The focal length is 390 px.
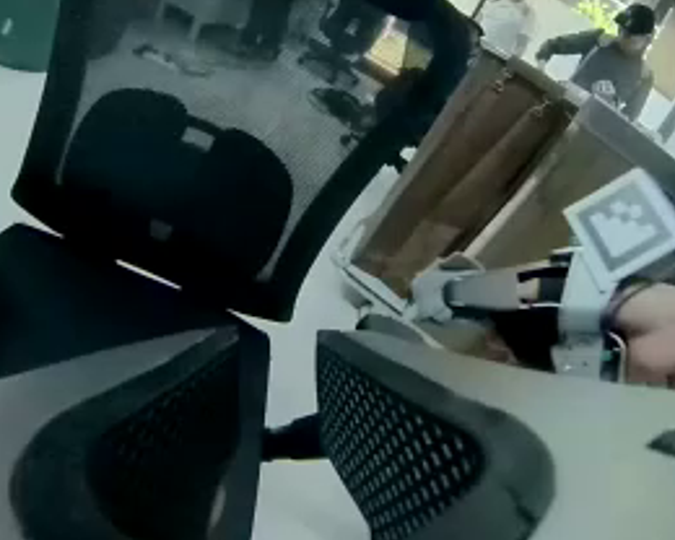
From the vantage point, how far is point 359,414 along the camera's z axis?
0.106 m

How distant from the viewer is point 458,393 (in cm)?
8.4

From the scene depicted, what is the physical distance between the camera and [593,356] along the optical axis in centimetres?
29.4

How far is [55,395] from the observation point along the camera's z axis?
0.231 feet

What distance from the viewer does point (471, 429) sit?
0.073 metres

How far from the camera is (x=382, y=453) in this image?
10.0 centimetres

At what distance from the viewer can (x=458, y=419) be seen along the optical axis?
0.077 m

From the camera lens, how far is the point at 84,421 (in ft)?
0.216
